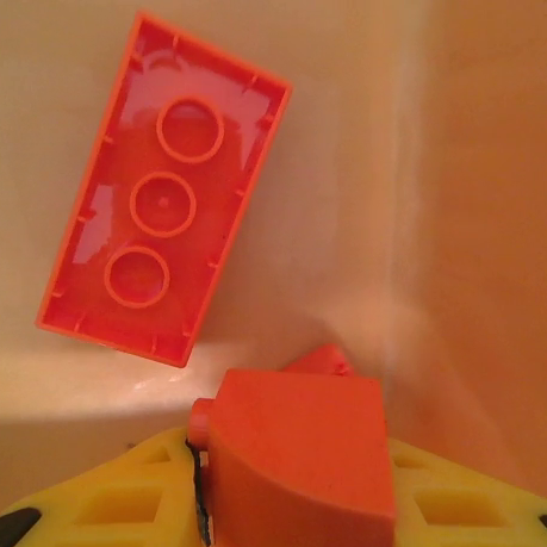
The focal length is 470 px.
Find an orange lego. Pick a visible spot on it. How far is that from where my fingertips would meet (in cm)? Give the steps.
Where the fingertips would meet: at (287, 460), depth: about 9.4 cm
Orange lego: at (193, 113), depth: about 9.3 cm
Ahead = object depth - fingertip depth = 9.3 - 9.4 = -0.1 cm
Right of the fingertips: about -1.9 cm
Down from the fingertips: about -6.9 cm
Total distance = sqrt(ahead^2 + right^2 + down^2) = sqrt((-0.1)^2 + (-1.9)^2 + (-6.9)^2) = 7.2 cm
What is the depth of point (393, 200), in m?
0.115
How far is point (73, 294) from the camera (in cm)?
9.6
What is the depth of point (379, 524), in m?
0.059
